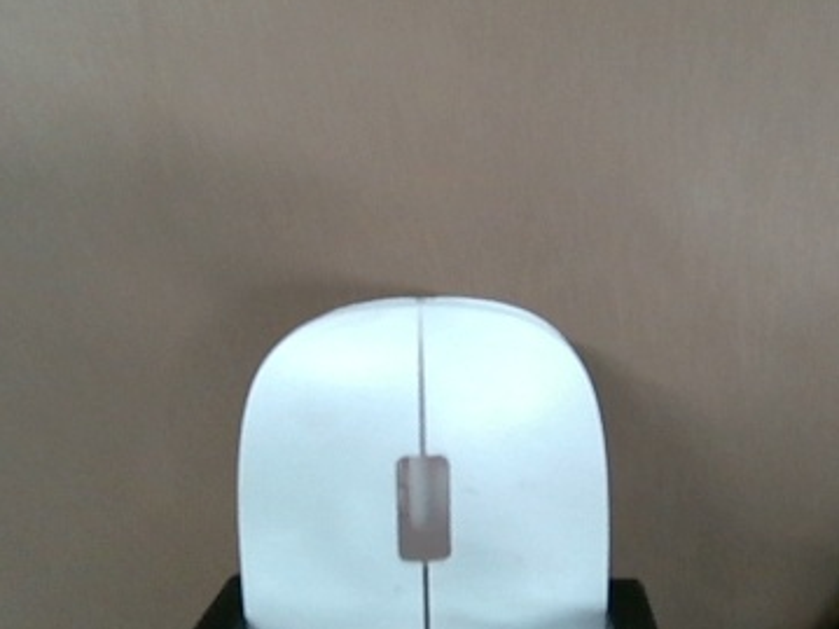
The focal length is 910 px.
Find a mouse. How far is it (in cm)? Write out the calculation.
Pixel: (424, 494)
Edge pixels: (244, 583), (606, 583)
Span in pixels = 606 − 244 = 362 px
True span ≈ 5.5 cm
Depth = focal length × true span / span in pixels = 910 × 5.5 / 362 = 13.8 cm
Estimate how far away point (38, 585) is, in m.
0.171
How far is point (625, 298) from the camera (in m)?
0.170
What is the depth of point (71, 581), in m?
0.171
